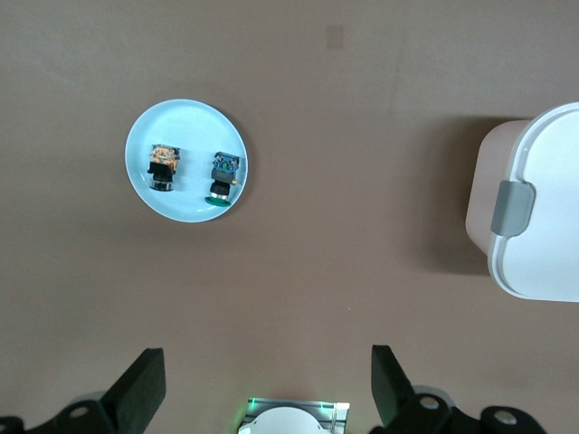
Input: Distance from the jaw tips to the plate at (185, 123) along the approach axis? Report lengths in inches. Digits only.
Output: 14.7
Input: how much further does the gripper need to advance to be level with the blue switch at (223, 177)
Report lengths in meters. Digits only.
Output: 0.362
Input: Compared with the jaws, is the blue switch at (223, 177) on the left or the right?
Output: left
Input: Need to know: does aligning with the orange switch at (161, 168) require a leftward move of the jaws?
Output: yes
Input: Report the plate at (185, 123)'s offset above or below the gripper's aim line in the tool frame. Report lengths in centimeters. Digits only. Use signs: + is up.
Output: 17.6
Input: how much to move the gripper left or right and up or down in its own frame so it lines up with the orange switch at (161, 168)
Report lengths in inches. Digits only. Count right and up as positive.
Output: (-7.2, 4.3)
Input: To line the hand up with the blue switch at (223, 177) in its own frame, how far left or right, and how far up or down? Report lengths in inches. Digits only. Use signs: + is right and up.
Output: (-3.6, 3.7)
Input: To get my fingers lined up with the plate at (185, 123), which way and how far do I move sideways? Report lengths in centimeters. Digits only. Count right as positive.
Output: -14.9
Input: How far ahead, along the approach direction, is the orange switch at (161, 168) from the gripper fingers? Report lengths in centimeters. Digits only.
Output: 36.0
